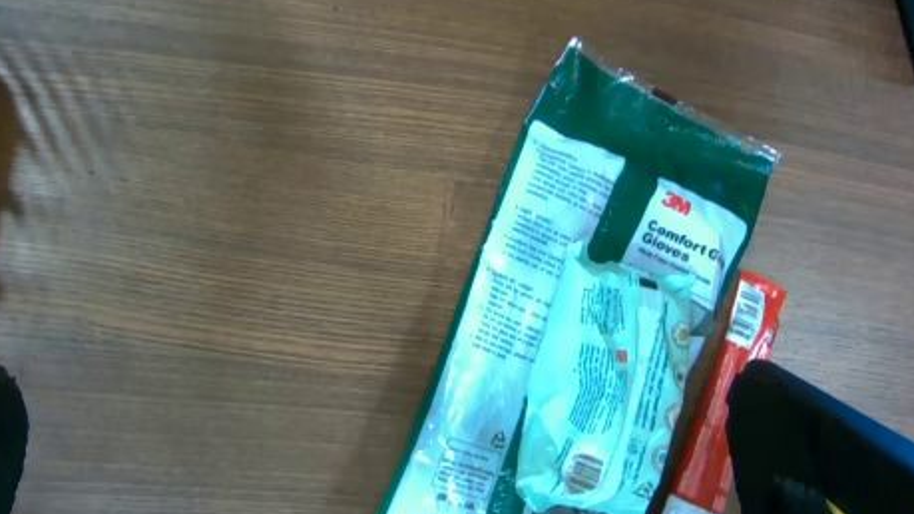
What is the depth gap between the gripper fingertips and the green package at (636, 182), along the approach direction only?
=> Along the gripper's pointing direction, the green package at (636, 182) lies ahead of the fingertips by 219 millimetres.
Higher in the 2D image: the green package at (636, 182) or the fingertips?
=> The green package at (636, 182) is higher in the 2D image.
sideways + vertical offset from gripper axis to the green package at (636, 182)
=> Aligning the claw with the green package at (636, 182) in the tool frame takes 123 millimetres right and 75 millimetres down.
